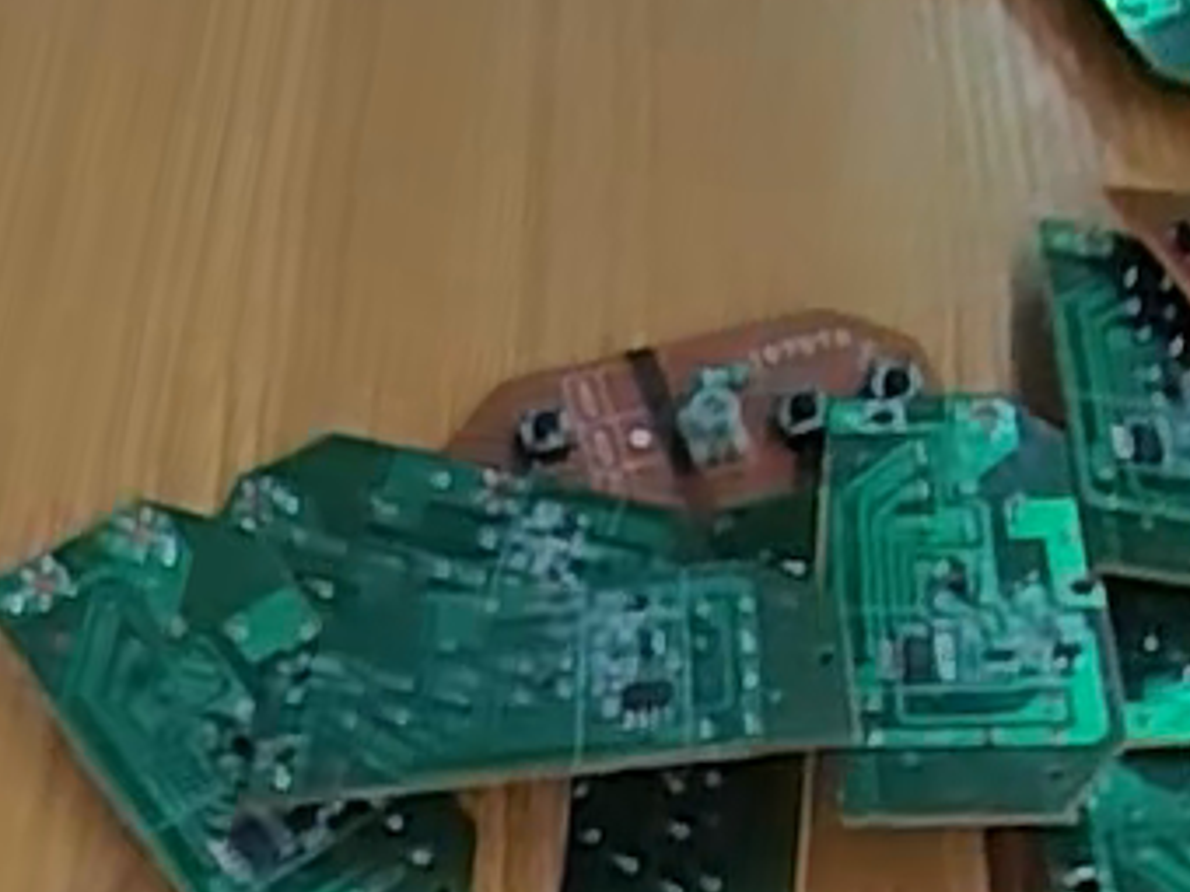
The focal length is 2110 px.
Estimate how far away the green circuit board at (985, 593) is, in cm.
22.9
